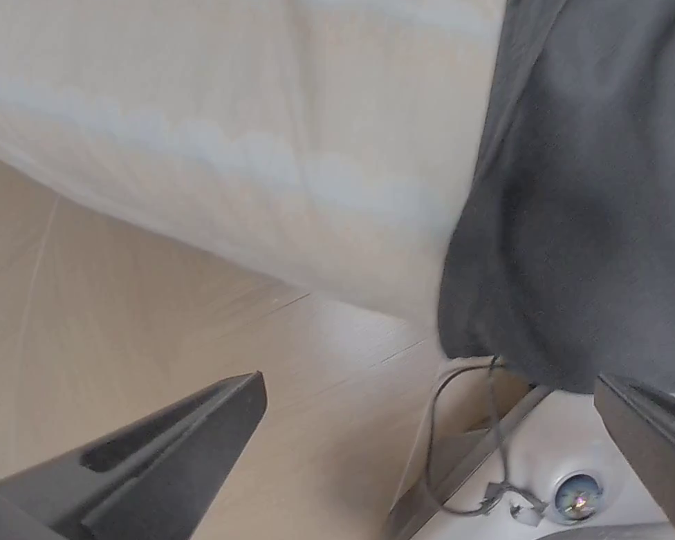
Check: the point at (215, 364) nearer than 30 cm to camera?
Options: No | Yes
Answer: No
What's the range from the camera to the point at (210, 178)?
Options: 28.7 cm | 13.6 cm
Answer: 13.6 cm
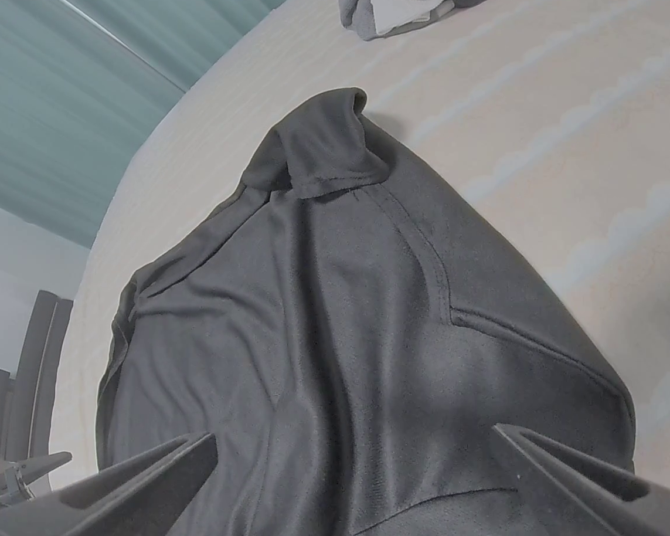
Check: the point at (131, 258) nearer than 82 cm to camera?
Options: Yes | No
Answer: Yes
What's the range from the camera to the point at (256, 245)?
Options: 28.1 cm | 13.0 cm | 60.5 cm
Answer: 28.1 cm
